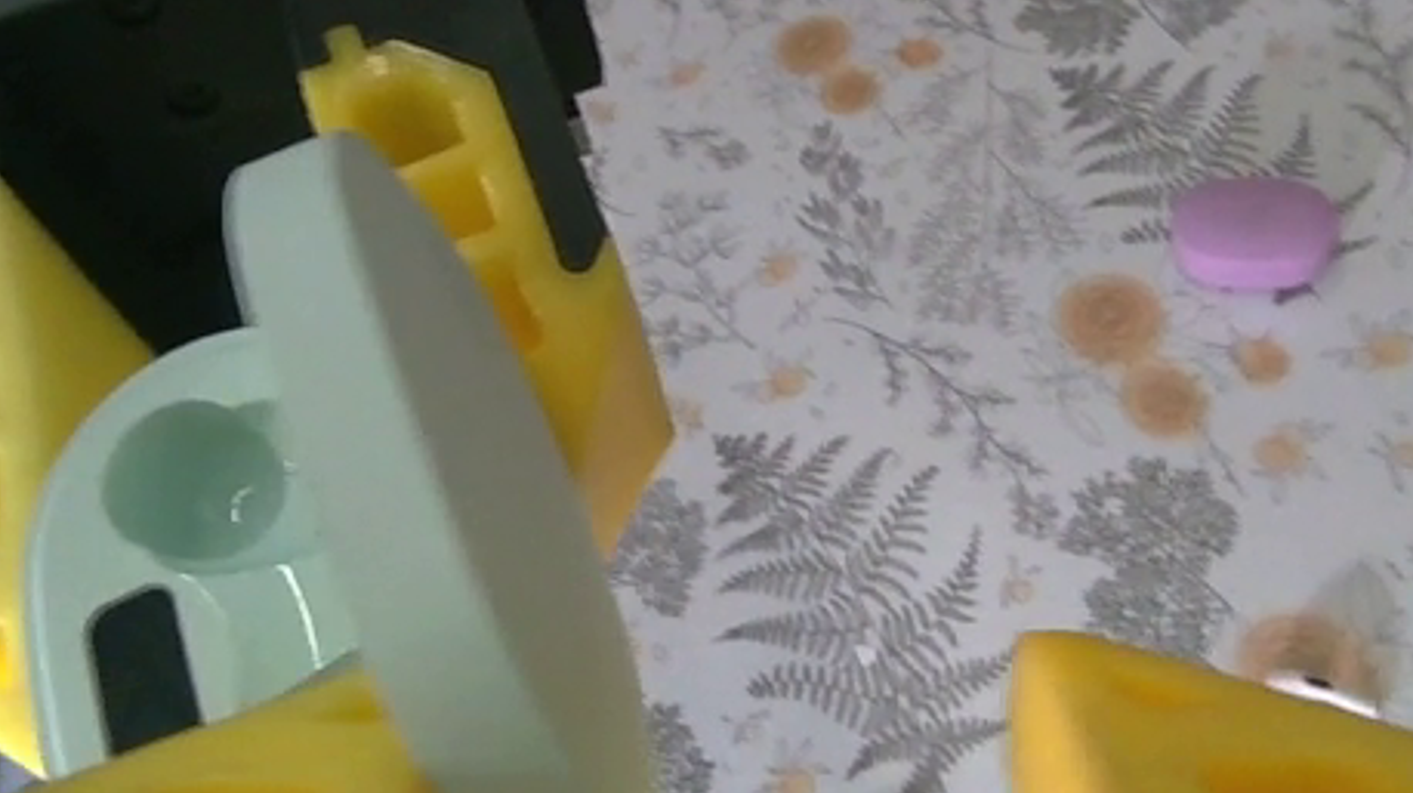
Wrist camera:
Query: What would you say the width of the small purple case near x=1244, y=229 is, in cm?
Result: 5.9 centimetres
